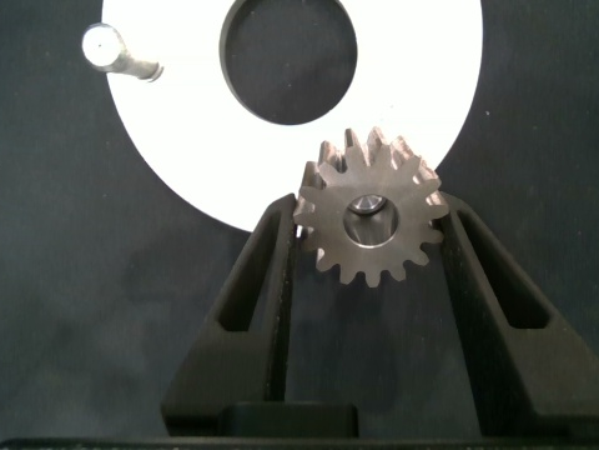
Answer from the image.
> Estimate the distance that separates the point at (x=499, y=355) and the held gear at (x=368, y=224). Answer in metres. Format: JSON
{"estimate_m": 0.054}
> What is the true 3D distance from the point at (x=522, y=115) to the point at (x=323, y=363) in metres? Format: JSON
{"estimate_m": 0.134}
> please estimate depth for the held gear at (x=368, y=224)
Answer in metres. Format: JSON
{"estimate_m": 0.119}
> i need the depth for the point at (x=574, y=316)
Answer in metres. Format: JSON
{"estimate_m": 0.164}
> How far apart, point to point, are the point at (x=44, y=310) and the point at (x=287, y=280) in metres? Format: JSON
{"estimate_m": 0.162}
